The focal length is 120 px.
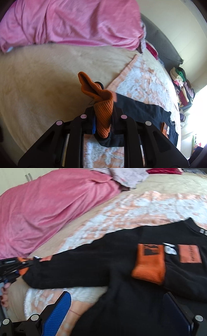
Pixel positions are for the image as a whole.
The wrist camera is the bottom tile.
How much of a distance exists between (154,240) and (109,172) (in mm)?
709

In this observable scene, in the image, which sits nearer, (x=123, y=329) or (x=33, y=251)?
(x=123, y=329)

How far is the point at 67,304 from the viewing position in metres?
0.105

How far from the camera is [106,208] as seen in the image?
1.677ft

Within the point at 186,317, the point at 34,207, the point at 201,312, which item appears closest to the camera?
the point at 186,317

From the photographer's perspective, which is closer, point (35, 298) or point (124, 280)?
point (124, 280)

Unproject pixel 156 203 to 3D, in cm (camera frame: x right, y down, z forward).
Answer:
(20.5, -20.0, 40.9)

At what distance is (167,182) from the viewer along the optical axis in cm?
67.2

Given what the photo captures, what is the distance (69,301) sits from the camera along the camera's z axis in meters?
0.110

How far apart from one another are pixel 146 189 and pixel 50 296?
0.722 meters

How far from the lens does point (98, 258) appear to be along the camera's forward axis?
252 mm

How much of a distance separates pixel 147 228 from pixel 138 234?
0.028 meters

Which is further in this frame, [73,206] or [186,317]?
[73,206]

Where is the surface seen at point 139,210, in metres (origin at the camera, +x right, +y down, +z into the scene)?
(0.130, -0.155, 0.403)

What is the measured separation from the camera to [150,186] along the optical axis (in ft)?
2.174

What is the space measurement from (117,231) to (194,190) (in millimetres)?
600

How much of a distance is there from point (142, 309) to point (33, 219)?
1.645 feet

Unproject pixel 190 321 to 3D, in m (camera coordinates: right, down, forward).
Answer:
(0.058, 0.047, 0.053)

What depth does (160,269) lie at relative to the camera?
0.165 meters

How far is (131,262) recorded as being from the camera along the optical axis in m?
0.215

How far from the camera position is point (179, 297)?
13.6 cm

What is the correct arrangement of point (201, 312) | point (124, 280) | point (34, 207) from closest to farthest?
point (201, 312), point (124, 280), point (34, 207)

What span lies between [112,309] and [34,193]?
0.545 metres
